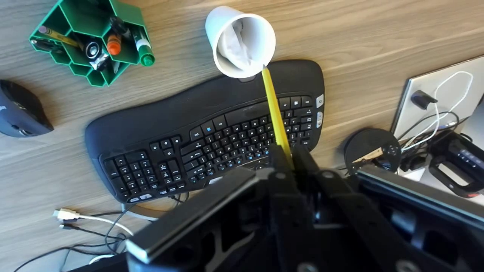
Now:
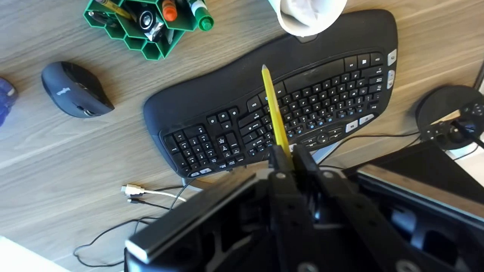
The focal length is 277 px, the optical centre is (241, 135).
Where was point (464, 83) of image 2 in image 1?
[382, 127]
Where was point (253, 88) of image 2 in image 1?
[196, 119]
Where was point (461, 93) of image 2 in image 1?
[380, 135]
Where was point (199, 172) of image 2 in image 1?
[139, 198]
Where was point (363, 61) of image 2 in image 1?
[295, 102]
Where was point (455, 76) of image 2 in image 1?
[374, 121]
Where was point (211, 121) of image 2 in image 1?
[154, 147]
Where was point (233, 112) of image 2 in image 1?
[176, 140]
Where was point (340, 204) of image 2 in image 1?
on the gripper
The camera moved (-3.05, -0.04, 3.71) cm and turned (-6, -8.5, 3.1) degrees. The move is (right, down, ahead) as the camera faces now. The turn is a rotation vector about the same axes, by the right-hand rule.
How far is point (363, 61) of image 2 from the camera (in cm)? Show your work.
In image 1: (295, 102)
Lens distortion: small
Corrected for the turn = (295, 102) rotated by (6, 8.5, -3.1) degrees = (338, 66)
Shift in x = 338 − 363 = -25 px
Pixels from centre = 338 − 241 = 97 px
Depth = (focal length × move right − pixels from centre × move ahead) ÷ shift = (277 × (-3.05) − 97 × 3.71) ÷ (-25) = (-844.85 − 359.87) ÷ (-25) = -1204.72 ÷ (-25) = 48.2 cm
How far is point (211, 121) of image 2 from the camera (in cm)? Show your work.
In image 1: (154, 147)
Lens distortion: small
Corrected for the turn = (154, 147) rotated by (6, 8.5, -3.1) degrees = (197, 121)
Shift in x = 197 − 211 = -14 px
Pixels from centre = 197 − 241 = -44 px
Depth = (focal length × move right − pixels from centre × move ahead) ÷ shift = (277 × (-3.05) − (-44) × 3.71) ÷ (-14) = (-844.85 − (-163.24)) ÷ (-14) = -681.61 ÷ (-14) = 48.7 cm
